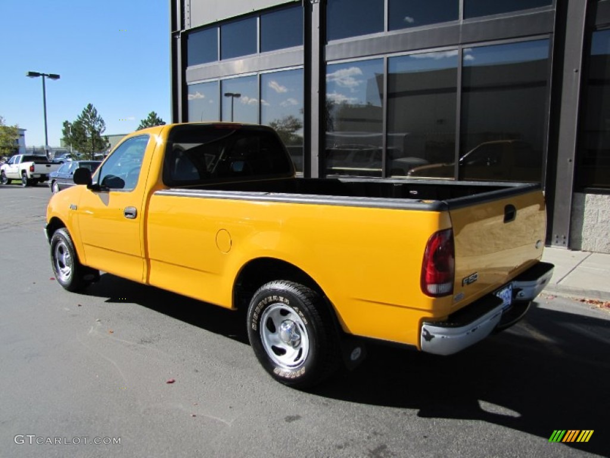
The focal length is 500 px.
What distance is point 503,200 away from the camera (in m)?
3.45

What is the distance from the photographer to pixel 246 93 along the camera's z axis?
41.2ft

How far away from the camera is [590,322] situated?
16.4ft

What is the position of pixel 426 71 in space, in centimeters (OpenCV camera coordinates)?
(229, -296, 938)

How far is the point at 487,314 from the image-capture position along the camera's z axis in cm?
306

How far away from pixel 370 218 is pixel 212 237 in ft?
4.85

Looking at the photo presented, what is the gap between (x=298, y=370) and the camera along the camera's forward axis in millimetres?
3488

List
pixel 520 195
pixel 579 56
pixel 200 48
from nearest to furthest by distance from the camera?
pixel 520 195 → pixel 579 56 → pixel 200 48

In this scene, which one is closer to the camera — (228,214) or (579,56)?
(228,214)

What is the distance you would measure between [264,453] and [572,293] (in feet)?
15.1

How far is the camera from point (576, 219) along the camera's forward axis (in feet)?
26.2

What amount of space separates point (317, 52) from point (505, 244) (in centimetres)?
845

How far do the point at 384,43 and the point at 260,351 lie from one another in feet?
25.7

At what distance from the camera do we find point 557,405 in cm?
336

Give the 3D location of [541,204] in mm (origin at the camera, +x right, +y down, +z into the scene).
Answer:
(1961, -200, 4133)

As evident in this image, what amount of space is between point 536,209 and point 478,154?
17.0 ft

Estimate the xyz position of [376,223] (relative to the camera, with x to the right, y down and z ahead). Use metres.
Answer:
(0.42, -0.03, 2.94)

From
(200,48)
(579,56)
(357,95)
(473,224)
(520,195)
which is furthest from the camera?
(200,48)

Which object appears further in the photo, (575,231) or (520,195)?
(575,231)

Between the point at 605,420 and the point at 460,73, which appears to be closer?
the point at 605,420

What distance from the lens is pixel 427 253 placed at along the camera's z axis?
2.78 meters

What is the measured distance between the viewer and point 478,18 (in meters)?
8.66

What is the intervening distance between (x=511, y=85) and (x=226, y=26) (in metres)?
7.62
